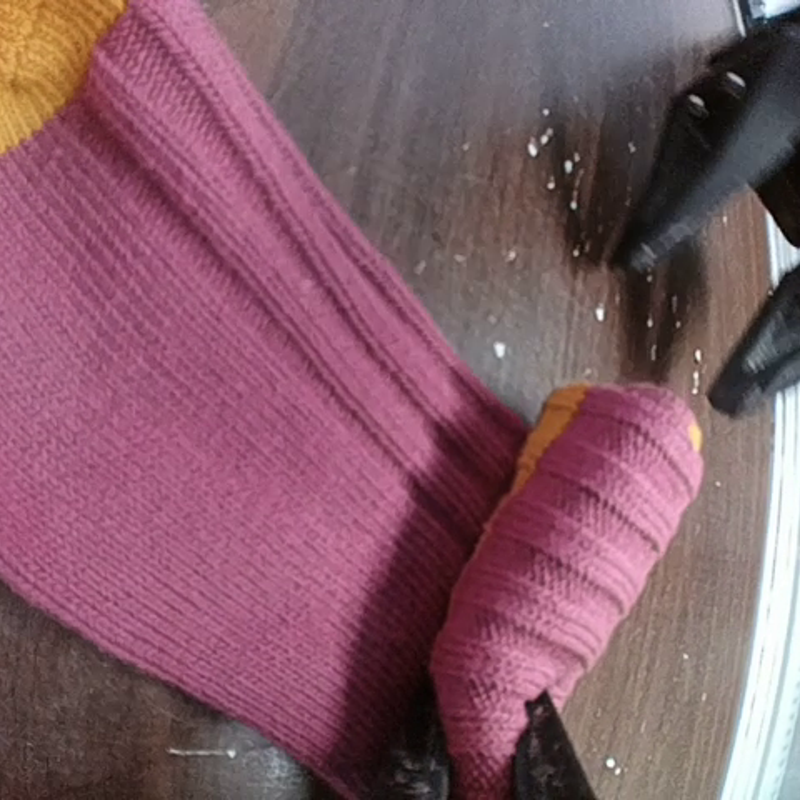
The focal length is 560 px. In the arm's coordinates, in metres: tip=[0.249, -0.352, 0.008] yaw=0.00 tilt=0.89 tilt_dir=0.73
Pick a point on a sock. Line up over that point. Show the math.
Sock: at (572, 542)
Spot straight below the gripper: (462, 700)
Offset right in the image ≈ -0.002 m
Offset up in the image ≈ 0.033 m
Image right, in the arm's axes = (cos(yaw), sin(yaw)) = (cos(0.00), sin(0.00)) = (1.000, 0.000)
Image up, in the arm's axes = (-sin(yaw), cos(yaw)) = (0.000, 1.000)
Move = offset right · image right + offset up · image up = -0.002 · (1.000, 0.000) + 0.033 · (0.000, 1.000) = (-0.002, 0.033) m
New position = tip + move = (0.249, -0.352) + (-0.002, 0.033) = (0.247, -0.319) m
Length of the move = √((-0.002)² + 0.033²) = 0.033 m
Lined up before moving (within 0.02 m)? 0.033 ≥ 0.02, so no
